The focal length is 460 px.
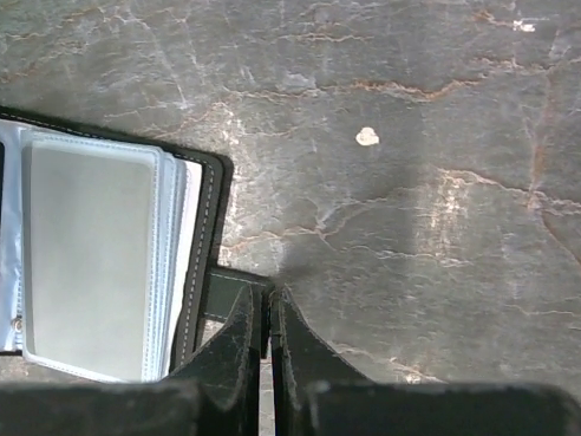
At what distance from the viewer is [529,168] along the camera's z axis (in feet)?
0.491

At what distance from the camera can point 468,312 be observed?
0.160 metres

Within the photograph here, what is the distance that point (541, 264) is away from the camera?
15.3cm

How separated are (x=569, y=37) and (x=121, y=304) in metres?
0.174

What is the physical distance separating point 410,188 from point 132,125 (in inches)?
4.06

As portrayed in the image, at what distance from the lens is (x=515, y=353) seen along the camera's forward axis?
159mm

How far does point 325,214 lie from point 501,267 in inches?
2.41

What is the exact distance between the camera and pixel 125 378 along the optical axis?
0.587 ft

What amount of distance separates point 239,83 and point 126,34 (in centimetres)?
4.6

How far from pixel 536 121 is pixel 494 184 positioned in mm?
23

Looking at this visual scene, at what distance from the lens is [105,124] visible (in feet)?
0.572

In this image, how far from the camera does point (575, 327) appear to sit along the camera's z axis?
15.4cm

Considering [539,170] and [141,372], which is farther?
[141,372]

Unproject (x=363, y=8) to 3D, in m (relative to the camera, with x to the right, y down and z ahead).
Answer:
(0.023, -0.066, 0.152)

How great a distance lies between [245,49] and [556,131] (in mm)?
104

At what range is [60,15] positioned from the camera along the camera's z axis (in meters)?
0.171

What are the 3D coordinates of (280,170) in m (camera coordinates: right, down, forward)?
(-0.004, -0.016, 0.165)

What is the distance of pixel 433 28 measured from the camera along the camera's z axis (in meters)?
0.149

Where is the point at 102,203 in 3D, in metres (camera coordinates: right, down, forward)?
(-0.069, -0.005, 0.168)
